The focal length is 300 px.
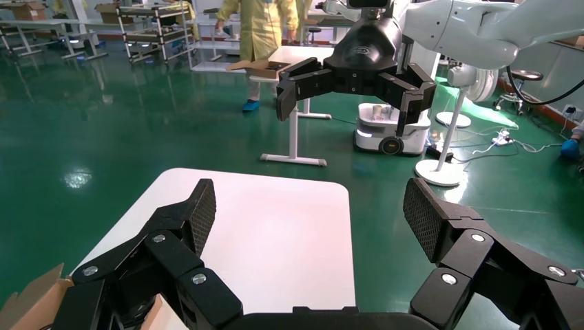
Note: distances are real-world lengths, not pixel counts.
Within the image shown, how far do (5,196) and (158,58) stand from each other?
4296 mm

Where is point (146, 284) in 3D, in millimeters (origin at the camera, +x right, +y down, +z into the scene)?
(-51, 40, 103)

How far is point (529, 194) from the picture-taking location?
2.296m

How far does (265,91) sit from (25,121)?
2914 mm

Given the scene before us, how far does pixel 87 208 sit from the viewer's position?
7.234ft

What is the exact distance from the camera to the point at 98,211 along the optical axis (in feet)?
7.154

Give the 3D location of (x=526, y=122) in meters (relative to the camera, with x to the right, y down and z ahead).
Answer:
(2.755, -0.551, 3.497)

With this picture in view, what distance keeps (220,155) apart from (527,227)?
250.7 cm

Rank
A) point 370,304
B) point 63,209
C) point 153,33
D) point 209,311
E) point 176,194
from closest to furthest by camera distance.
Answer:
point 209,311 → point 176,194 → point 370,304 → point 63,209 → point 153,33

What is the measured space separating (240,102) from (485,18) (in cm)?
367.8

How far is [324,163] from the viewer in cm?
281.2

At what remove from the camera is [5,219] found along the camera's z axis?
2.090m

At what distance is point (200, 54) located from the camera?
566.0cm

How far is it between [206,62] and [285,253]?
5.562 meters

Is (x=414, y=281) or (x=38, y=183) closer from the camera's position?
(x=414, y=281)

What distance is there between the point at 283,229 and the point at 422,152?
8.132ft

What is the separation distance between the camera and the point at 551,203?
2.221 metres

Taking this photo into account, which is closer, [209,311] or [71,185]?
[209,311]

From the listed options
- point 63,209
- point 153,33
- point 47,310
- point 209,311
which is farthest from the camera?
point 153,33

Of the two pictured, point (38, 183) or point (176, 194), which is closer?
point (176, 194)

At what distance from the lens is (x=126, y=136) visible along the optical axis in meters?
3.155

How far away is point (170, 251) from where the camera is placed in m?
0.099

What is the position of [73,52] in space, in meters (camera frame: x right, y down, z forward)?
(-4.187, -2.222, 5.663)
